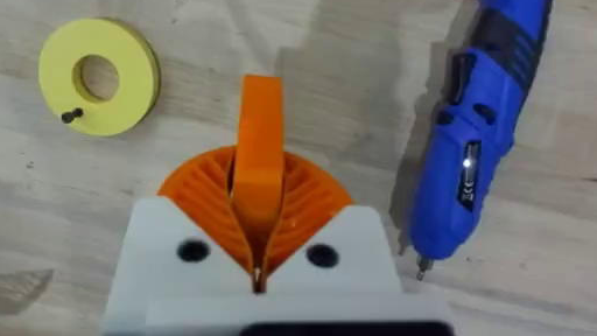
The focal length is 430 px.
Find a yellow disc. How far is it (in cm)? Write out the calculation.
Location: (90, 37)
Edge pixels: (39, 77), (159, 77)
Apparent size = 159 - 39 = 120 px
Actual size: about 9.2 cm
Distance = focal length * actual size / apparent size = 430 * 9.2 / 120 = 33.0 cm
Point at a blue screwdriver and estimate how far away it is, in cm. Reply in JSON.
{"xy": [493, 68], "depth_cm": 27.7}
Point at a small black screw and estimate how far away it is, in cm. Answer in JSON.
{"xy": [71, 114], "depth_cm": 31.8}
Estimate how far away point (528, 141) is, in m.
0.33
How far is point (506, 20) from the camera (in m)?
0.27
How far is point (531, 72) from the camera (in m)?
0.28
